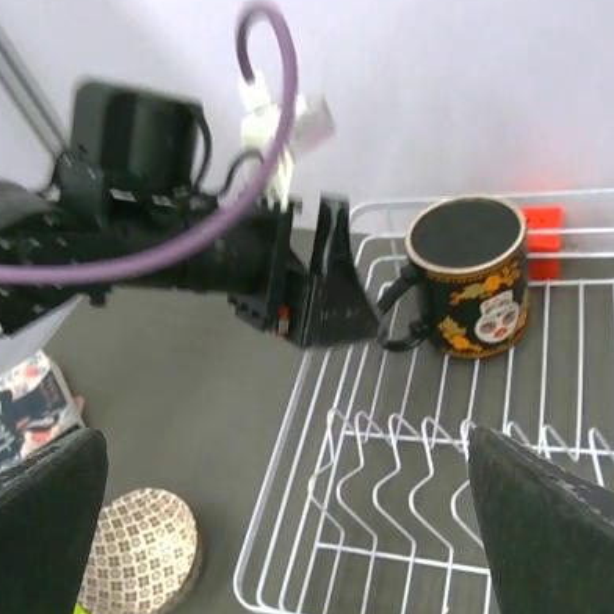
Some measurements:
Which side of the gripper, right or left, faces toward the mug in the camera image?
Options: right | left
right

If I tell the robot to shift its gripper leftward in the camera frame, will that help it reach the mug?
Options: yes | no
no

